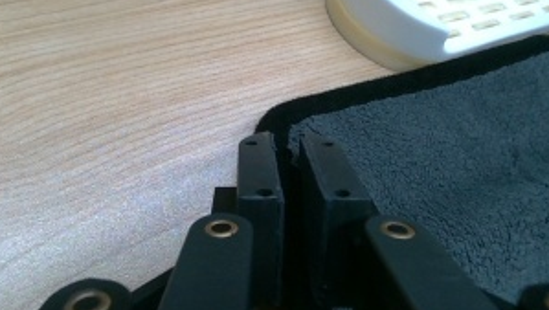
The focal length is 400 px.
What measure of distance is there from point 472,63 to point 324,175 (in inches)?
5.10

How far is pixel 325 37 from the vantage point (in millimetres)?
169

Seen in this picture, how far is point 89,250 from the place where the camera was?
9.6 centimetres

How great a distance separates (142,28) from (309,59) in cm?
6.4

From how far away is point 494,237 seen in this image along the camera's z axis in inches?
4.76

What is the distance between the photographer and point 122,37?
0.440 feet

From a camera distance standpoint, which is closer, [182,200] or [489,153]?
[182,200]

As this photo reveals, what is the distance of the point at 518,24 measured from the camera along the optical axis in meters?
0.195

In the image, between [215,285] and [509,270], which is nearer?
[215,285]

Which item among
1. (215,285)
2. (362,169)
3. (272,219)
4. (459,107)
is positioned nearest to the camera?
(215,285)

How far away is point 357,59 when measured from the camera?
16.7 cm

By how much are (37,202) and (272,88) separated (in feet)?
0.274

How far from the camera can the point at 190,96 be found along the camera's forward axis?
13.1 centimetres

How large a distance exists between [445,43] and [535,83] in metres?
0.069

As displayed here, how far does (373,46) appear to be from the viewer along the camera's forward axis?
0.164m

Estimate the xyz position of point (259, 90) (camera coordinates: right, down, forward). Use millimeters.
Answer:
(-6, -23, 142)

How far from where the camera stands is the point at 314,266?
0.084 meters

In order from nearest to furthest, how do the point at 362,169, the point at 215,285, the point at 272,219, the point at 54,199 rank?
the point at 215,285 → the point at 272,219 → the point at 54,199 → the point at 362,169

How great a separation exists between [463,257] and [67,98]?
121 mm

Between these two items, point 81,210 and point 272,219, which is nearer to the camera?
point 272,219

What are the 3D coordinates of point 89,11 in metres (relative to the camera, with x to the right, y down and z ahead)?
(-0.066, -0.051, 0.136)

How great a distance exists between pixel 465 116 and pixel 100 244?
144mm

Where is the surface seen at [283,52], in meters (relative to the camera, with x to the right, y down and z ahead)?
(0.003, -0.040, 0.156)
